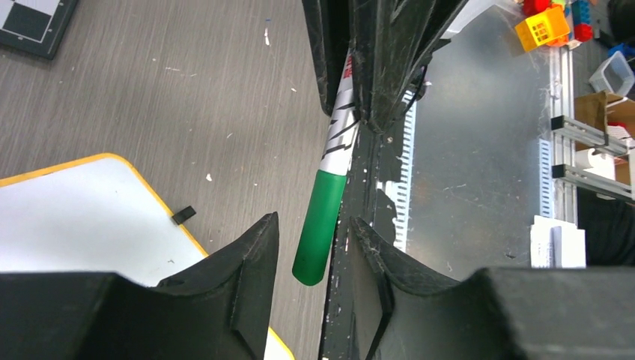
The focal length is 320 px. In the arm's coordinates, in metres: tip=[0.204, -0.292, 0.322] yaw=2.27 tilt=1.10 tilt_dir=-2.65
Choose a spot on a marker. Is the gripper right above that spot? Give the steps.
Marker: pixel (316, 236)
Spot straight below the gripper: (311, 220)
Offset right in the image ≈ -0.010 m
Offset up in the image ≈ -0.007 m
Image right, in the arm's axes = (cos(yaw), sin(yaw)) = (cos(2.27), sin(2.27)) = (-0.644, 0.765)
Image up, in the arm's axes = (-sin(yaw), cos(yaw)) = (-0.765, -0.644)
Move = offset right × image right + offset up × image up = -0.010 × (-0.644, 0.765) + (-0.007) × (-0.765, -0.644) = (0.012, -0.003) m
Goal = tip + move = (0.204, -0.292) + (0.012, -0.003) = (0.216, -0.295) m
Length of the move = √(0.012² + (-0.003)²) = 0.012 m
Lined up (within 0.02 m)? 0.012 < 0.02, so yes
